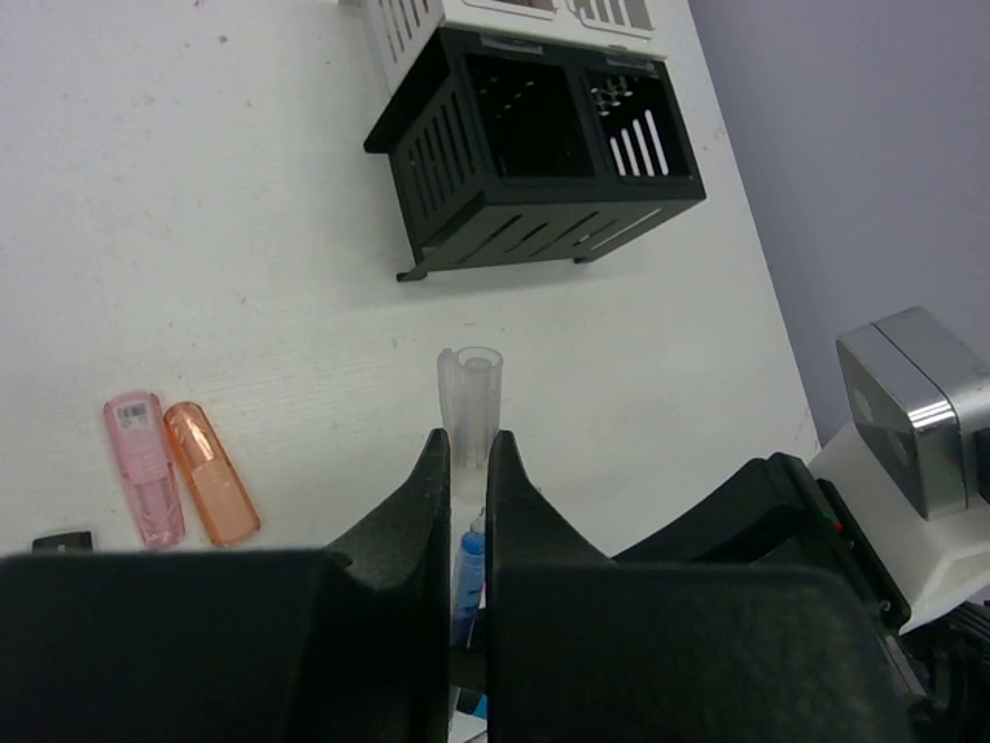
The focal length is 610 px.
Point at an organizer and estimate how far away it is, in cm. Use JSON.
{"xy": [531, 150], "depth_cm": 42.0}
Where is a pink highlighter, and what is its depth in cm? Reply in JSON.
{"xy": [135, 426], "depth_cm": 31.8}
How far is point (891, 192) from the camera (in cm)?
60.8
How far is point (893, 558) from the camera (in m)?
0.16
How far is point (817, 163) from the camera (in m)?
0.66
